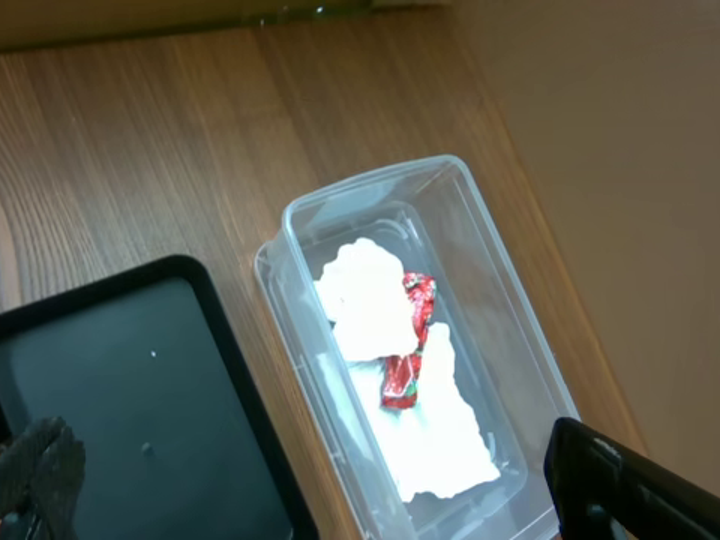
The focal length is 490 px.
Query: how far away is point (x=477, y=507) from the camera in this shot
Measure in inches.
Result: 18.8in
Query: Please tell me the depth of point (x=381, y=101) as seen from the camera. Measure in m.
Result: 0.560m
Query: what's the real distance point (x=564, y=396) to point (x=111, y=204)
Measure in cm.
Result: 42.7cm
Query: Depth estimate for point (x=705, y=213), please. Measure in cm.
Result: 47.4cm
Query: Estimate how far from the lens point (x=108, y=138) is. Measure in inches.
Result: 16.5in
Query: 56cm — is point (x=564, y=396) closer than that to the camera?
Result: yes
